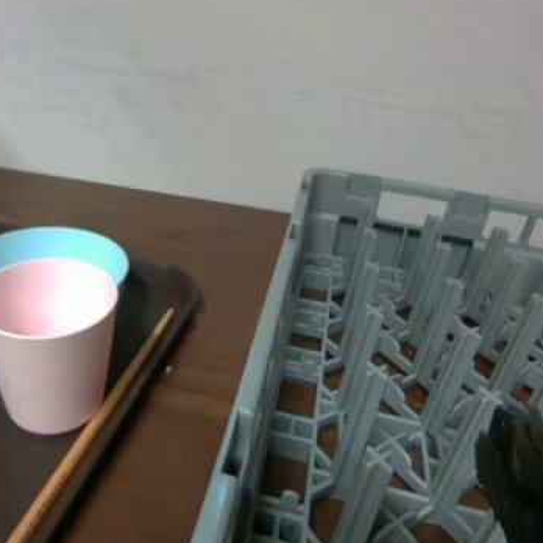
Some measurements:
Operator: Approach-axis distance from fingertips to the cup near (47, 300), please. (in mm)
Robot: 196 mm more.
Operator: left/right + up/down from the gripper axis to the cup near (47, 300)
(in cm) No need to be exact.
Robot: The gripper should go 11 cm to the left and 7 cm down.
